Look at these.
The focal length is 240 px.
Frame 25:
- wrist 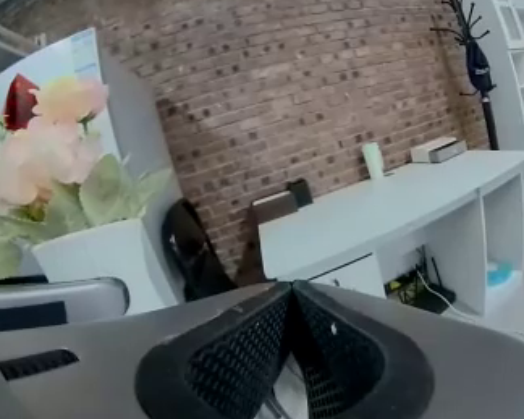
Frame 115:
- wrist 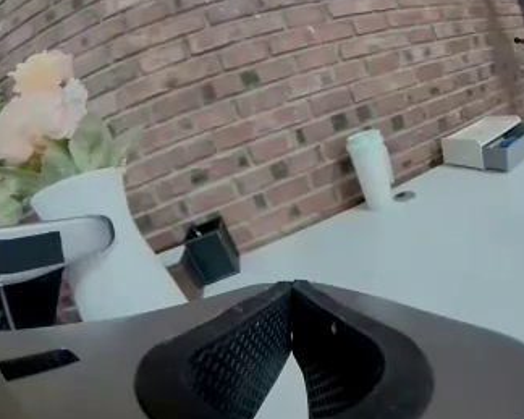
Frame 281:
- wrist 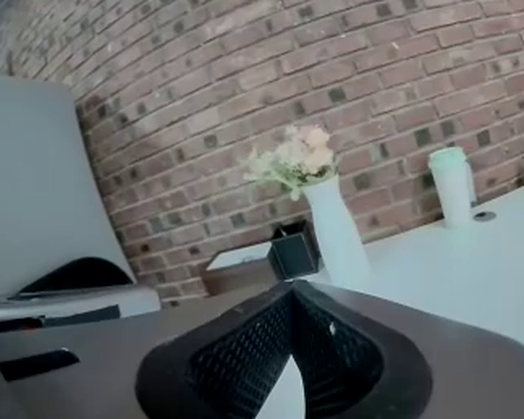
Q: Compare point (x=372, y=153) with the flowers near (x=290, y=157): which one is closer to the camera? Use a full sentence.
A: For point (x=372, y=153) versus the flowers near (x=290, y=157), closer to the camera is the flowers near (x=290, y=157).
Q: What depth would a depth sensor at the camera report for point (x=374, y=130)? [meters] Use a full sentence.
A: Measured from the camera, point (x=374, y=130) is 0.554 m away.
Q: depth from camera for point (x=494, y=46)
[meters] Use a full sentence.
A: Point (x=494, y=46) is at a depth of 0.398 m.
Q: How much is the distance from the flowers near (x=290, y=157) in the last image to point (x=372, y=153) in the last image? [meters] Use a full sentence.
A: The distance separating the flowers near (x=290, y=157) in the last image and point (x=372, y=153) in the last image is roughly 0.273 m.
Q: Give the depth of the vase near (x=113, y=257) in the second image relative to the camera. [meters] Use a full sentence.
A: The camera sees the vase near (x=113, y=257) in the second image at a depth of 0.164 m.
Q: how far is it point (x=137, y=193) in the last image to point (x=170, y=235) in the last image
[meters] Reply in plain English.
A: Straight-line distance, point (x=137, y=193) in the last image to point (x=170, y=235) in the last image: 0.171 m.
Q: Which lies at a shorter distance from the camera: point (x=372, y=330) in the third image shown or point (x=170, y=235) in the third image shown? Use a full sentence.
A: Out of point (x=372, y=330) in the third image shown and point (x=170, y=235) in the third image shown, closest to the camera is point (x=372, y=330) in the third image shown.
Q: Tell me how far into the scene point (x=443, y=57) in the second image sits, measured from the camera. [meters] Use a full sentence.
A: The picture puts point (x=443, y=57) in the second image at a depth of 0.554 m.
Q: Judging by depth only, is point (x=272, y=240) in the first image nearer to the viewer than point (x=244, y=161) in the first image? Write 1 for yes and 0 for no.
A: 1
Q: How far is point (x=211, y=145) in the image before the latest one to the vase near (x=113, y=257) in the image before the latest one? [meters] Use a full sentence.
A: The distance from point (x=211, y=145) in the image before the latest one to the vase near (x=113, y=257) in the image before the latest one is 0.437 m.
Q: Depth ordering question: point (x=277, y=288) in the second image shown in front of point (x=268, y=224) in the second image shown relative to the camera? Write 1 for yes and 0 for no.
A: 1
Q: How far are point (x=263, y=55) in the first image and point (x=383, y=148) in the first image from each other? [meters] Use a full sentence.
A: Measured point to point, point (x=263, y=55) in the first image and point (x=383, y=148) in the first image are 0.841 m apart.
